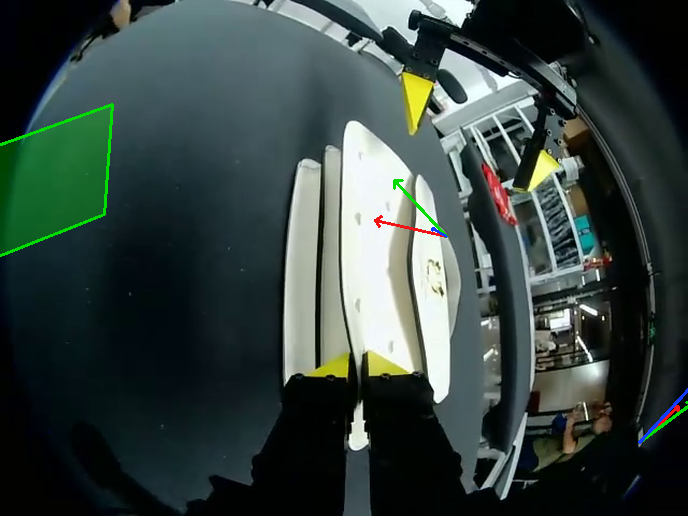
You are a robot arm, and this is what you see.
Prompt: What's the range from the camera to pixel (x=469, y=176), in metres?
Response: Around 0.921 m

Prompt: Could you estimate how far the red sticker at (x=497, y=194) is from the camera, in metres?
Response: Around 0.943 m

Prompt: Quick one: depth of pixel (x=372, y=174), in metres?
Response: Around 0.140 m

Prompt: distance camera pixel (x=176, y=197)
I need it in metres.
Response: Around 0.103 m

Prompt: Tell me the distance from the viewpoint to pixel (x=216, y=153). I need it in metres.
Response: Around 0.125 m

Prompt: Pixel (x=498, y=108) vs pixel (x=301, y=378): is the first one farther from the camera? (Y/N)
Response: Y

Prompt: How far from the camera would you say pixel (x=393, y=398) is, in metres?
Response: Around 0.069 m

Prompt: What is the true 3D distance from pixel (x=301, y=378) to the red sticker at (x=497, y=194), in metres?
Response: Around 1.201 m

